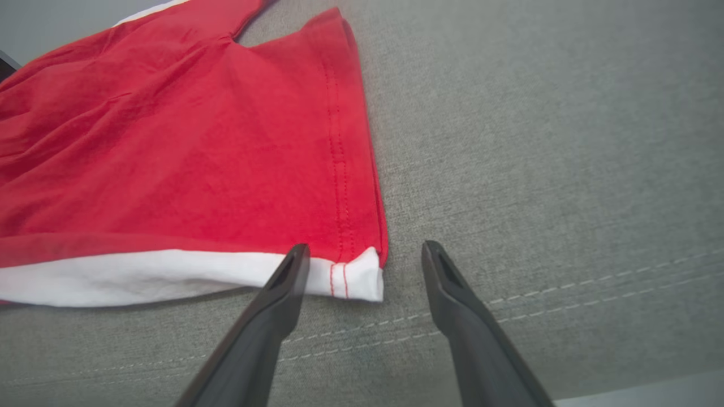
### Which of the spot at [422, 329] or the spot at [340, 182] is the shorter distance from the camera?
The spot at [422, 329]

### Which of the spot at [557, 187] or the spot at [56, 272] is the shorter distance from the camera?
The spot at [557, 187]

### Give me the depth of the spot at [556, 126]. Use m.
About 0.108 meters

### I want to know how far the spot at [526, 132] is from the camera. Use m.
About 0.111 meters

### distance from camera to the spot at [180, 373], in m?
About 0.125 meters

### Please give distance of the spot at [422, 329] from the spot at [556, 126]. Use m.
About 0.095 meters

